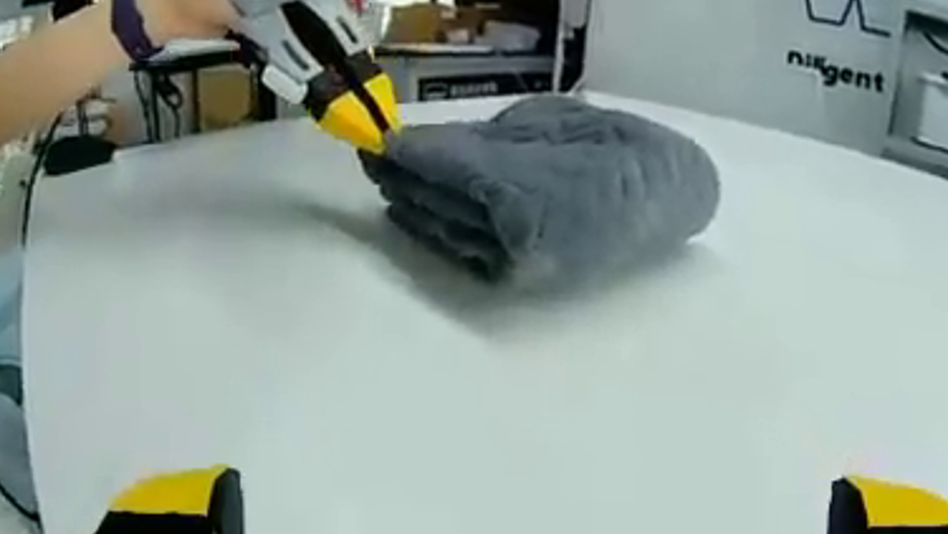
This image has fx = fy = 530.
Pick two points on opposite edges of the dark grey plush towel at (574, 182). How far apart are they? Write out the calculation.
True size: about 21.5 cm
Edges: (399, 227), (701, 151)
Apparent size = sqrt((701 - 399)^2 + (227 - 151)^2) = 311 px
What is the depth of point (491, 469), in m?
0.173
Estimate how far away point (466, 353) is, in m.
0.240
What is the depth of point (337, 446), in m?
0.173
